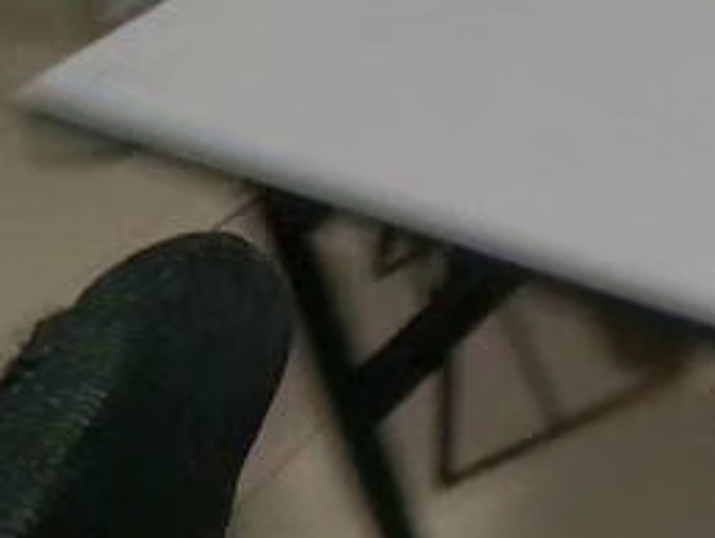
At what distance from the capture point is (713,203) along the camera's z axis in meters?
0.314

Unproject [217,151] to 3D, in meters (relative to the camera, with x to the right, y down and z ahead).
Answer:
(-0.049, -0.043, 0.421)

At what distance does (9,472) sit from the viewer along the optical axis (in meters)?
0.067

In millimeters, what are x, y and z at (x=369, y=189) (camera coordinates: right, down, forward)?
(5, -26, 371)

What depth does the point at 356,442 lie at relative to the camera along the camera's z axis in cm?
60.6

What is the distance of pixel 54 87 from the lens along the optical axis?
497 millimetres

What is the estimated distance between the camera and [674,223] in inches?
12.30

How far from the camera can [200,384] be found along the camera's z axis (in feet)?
0.275

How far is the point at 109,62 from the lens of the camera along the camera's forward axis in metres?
0.510

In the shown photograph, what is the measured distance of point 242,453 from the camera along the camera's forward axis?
97 mm

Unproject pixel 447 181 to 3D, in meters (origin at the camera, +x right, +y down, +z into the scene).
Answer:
(0.029, -0.028, 0.361)

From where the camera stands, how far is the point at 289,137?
41.2 cm
